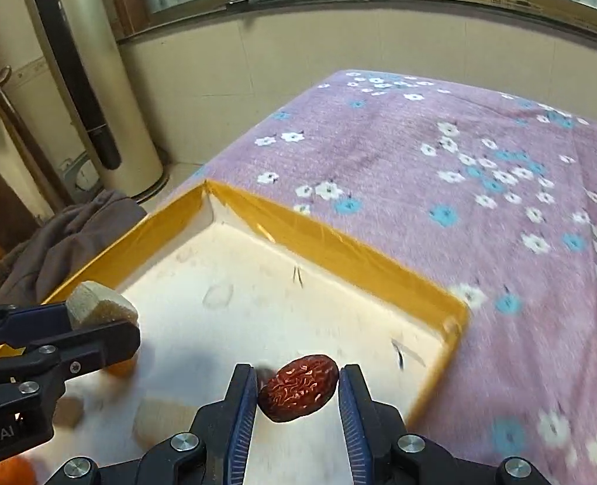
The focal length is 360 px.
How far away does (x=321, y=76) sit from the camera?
4.149ft

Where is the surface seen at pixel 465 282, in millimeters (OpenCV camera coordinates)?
(119, 26, 235)

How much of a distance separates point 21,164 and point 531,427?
2.032 m

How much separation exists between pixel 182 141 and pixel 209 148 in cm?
19.9

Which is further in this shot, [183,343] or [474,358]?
[183,343]

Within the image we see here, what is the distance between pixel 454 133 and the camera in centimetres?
38.1

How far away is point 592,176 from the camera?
306 mm

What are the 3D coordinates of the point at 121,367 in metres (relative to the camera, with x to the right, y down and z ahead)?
(-0.117, 0.079, 0.205)

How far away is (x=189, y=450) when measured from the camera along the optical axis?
2.74 inches

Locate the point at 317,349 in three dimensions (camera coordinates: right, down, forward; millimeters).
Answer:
(12, 65, 211)

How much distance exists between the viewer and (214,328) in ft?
0.756

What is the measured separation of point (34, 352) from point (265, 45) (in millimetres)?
1434

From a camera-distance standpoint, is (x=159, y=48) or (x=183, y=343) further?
(x=159, y=48)

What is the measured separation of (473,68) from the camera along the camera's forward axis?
0.961 meters

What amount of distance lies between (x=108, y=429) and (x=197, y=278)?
0.426 feet

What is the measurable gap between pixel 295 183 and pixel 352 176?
0.182 ft

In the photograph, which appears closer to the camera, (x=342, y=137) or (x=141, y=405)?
(x=141, y=405)

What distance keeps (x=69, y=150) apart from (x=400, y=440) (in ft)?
6.812

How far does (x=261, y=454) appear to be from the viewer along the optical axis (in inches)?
6.59

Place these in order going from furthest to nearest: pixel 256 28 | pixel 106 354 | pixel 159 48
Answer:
pixel 159 48
pixel 256 28
pixel 106 354

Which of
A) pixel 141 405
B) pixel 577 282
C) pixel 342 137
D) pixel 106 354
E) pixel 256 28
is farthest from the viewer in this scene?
pixel 256 28

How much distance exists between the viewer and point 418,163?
0.347 meters

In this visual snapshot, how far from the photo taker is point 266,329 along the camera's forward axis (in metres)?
0.226
